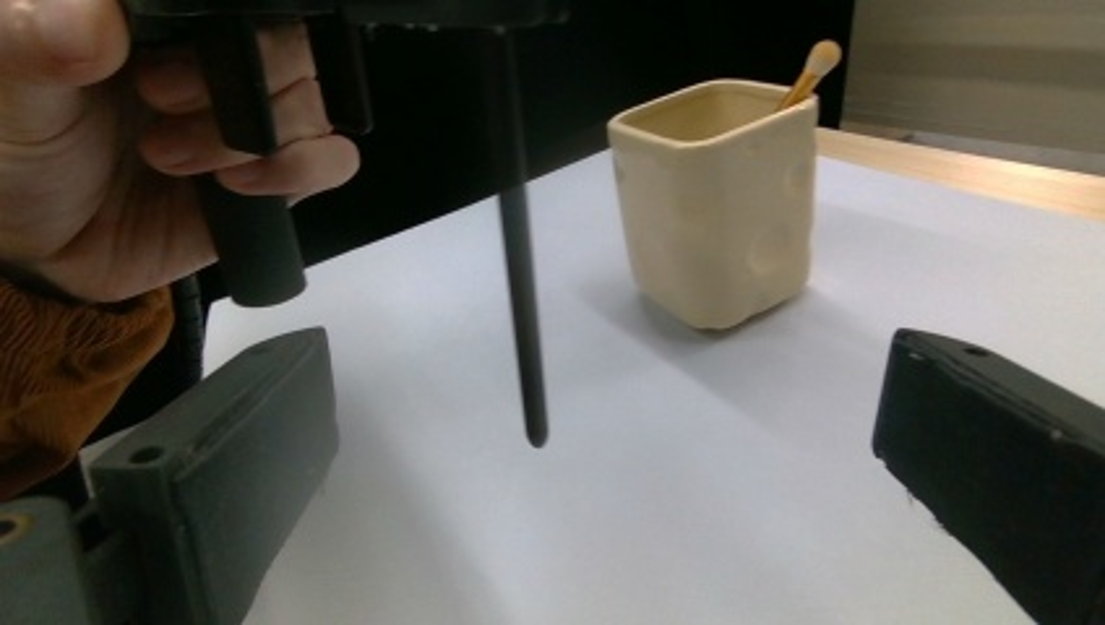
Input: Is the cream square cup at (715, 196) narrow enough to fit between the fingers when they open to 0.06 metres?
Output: No.
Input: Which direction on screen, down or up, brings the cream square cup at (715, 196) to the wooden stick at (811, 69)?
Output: Up.
